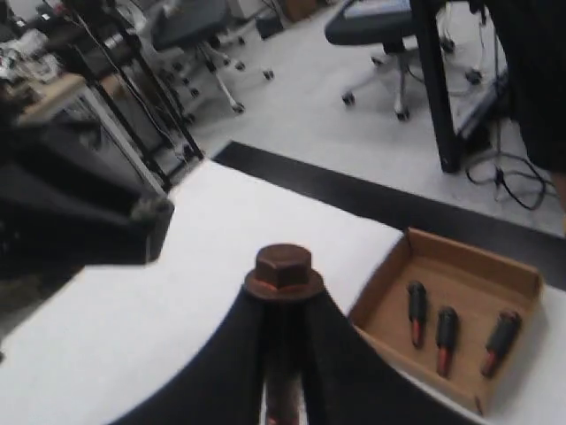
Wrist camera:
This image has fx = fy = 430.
Seen from the camera, the bolt at (284, 268) lies at a depth of 0.10 m.
The distance from the camera to the spot at pixel (248, 189) is 0.85 m.
Measured from the camera, the spot at pixel (139, 151) is 2.22 m away.
The 3D distance between the bolt at (284, 268) and the spot at pixel (211, 143) comes to 2.56 m.
The z-distance from the camera to the spot at pixel (390, 352) is 0.48 m.
The range offset of the spot at pixel (210, 86) beyond the spot at pixel (204, 32) is 0.68 m.
A string stretched from the spot at pixel (97, 277) to the spot at pixel (210, 86) would measure 2.50 m.
The estimated distance from the spot at pixel (248, 189) to the spot at pixel (390, 352) is 0.45 m.
